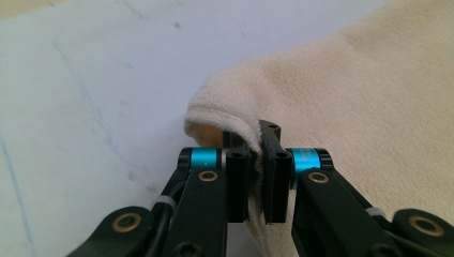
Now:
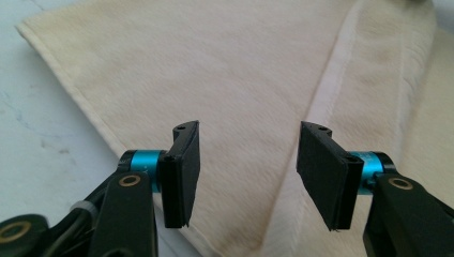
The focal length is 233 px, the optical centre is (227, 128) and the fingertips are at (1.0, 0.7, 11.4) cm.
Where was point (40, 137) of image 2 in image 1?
[128, 167]
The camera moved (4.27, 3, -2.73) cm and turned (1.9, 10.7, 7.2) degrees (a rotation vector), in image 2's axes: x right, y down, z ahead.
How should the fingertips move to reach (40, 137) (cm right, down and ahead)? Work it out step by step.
Same point in image 1: (128, 167)
Lens distortion: small
With the camera's turn undone = (128, 167) rotated by (-1.9, -10.7, -7.2) degrees = (78, 196)
Shift in y = 196 − 137 = 59 px
Pixels from centre = 196 − 128 = 68 px
Depth = (focal length × move down − pixels from centre × move ahead) ÷ shift = (233 × 3 − 68 × (-2.73)) ÷ 59 = (699 − (-185.64)) ÷ 59 = 884.64 ÷ 59 = 15.0 cm
Right of the camera ≈ -12.2 cm
Down from the camera ≈ 0.6 cm
From the fingertips = (right, down, depth) − fingertips = (-12.2, 0.6, 15.0) − (1.0, 0.7, 11.4) = (-13.2, -0.1, 3.6) cm
Between the fingers? no
